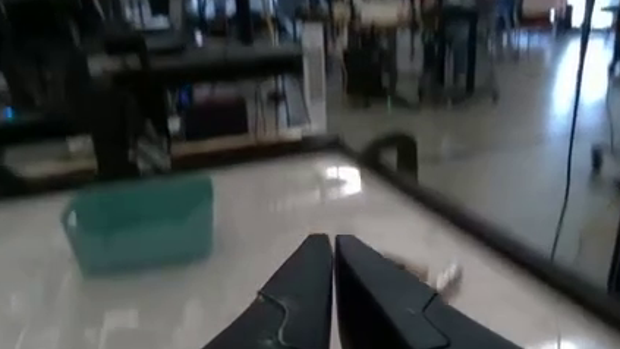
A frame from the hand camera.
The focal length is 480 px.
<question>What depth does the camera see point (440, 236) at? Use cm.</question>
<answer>approximately 51.2 centimeters</answer>
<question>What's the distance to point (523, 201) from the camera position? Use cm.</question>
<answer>approximately 257.0 centimeters</answer>
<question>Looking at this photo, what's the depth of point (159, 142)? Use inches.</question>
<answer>approximately 30.7 inches</answer>
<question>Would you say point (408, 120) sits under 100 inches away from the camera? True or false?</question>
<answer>false</answer>
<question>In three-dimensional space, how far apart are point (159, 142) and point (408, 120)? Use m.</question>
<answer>approximately 3.623 meters</answer>
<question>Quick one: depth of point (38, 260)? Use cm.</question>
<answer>approximately 49.5 centimeters</answer>
